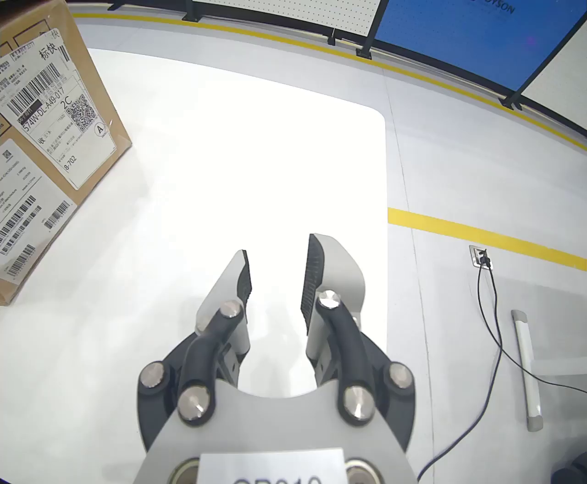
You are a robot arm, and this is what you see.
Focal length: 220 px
Estimate the distance from the camera to pixel (404, 221).
Answer:
Approx. 1.036 m
In this image, is pixel (176, 162) over 0.4 m away from the camera? (yes/no)
Answer:
No
Depth of pixel (464, 350) from the viewer?
Answer:
Approx. 0.804 m
